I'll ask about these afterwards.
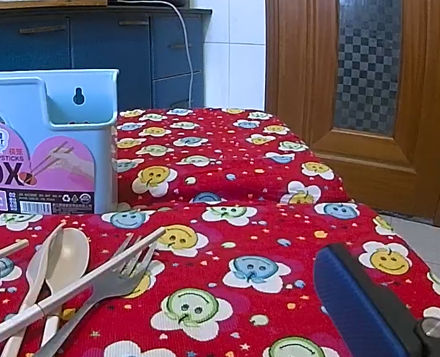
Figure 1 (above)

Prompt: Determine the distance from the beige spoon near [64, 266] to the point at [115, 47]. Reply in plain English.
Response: About 1.06 meters apart.

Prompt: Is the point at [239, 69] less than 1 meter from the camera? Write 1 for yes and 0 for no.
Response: 0

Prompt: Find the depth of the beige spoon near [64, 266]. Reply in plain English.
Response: 0.20 meters from the camera.

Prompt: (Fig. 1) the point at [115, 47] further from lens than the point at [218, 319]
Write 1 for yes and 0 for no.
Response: 1

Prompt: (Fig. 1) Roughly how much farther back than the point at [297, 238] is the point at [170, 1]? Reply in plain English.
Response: About 1.15 meters.

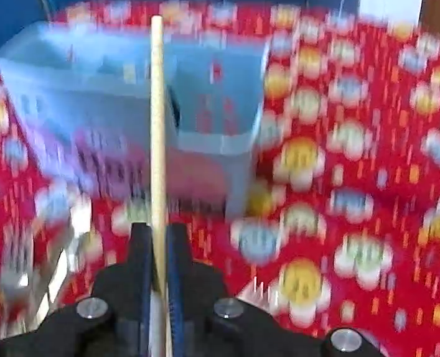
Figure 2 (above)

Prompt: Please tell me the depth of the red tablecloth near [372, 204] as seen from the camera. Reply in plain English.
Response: That's 0.29 meters.

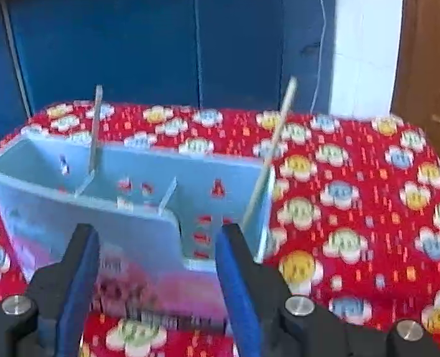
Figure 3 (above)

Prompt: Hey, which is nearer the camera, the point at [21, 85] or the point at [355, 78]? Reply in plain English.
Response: Going with the point at [21, 85].

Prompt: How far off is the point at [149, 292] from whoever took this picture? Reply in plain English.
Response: 0.24 meters from the camera.

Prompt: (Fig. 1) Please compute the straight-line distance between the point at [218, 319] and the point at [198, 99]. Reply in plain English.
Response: The distance is about 1.54 meters.

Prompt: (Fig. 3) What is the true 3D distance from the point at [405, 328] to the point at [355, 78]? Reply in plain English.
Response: Around 1.58 meters, point to point.

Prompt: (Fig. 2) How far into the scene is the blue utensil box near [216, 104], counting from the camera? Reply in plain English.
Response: Around 0.28 meters.

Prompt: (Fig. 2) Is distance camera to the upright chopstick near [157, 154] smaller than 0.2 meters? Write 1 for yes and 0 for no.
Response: 1

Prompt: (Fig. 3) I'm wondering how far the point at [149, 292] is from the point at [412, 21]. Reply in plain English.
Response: I'd say 1.36 meters.

